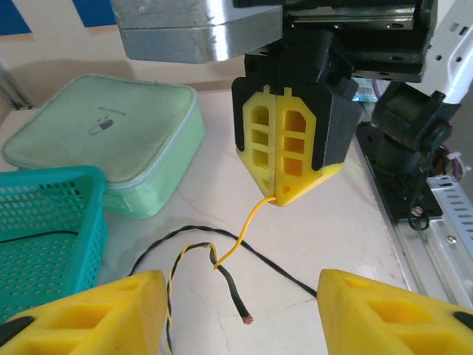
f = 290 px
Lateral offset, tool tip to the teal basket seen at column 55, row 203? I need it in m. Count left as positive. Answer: 0.254
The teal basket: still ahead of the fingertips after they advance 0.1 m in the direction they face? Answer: yes
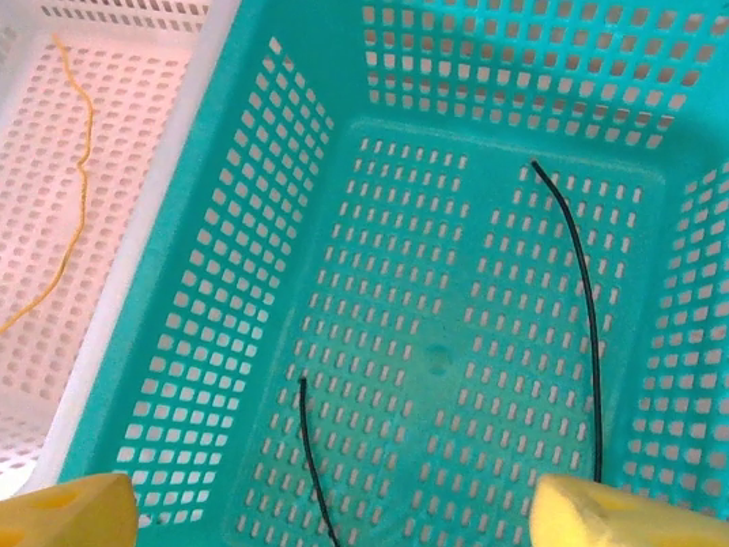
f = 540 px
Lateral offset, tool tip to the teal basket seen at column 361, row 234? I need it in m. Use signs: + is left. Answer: -0.017
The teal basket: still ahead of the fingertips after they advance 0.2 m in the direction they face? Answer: yes
